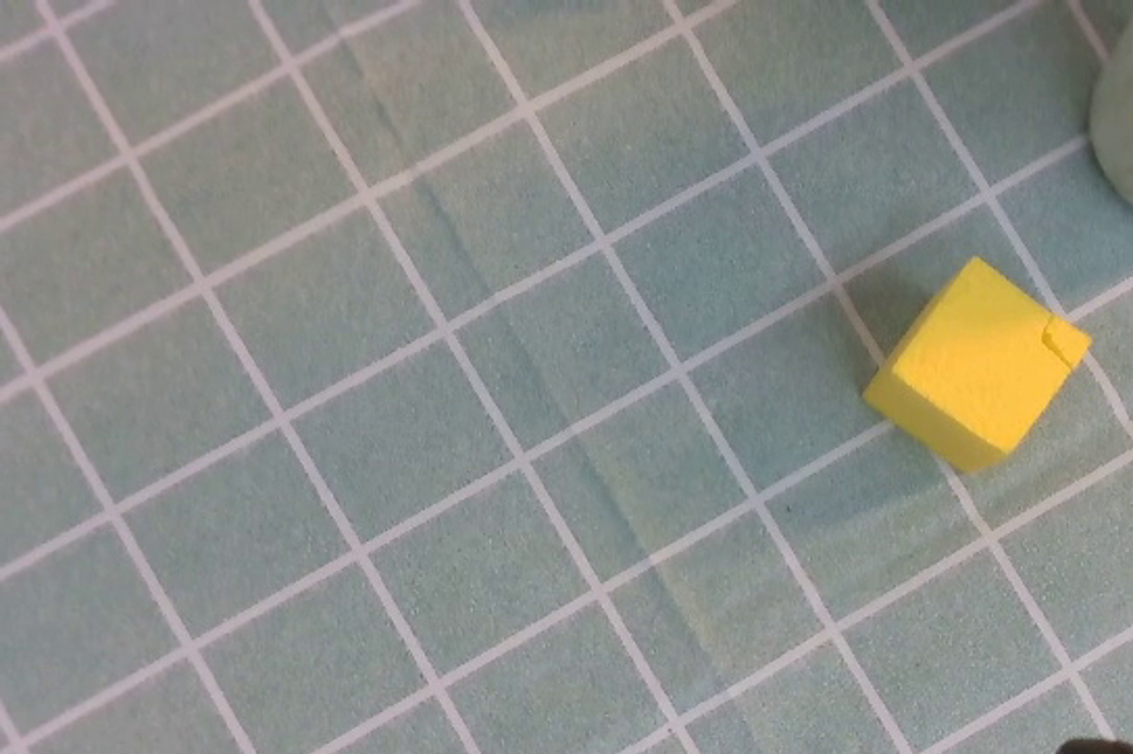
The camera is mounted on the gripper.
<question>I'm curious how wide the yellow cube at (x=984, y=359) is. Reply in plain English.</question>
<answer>My estimate is 3.6 centimetres.</answer>
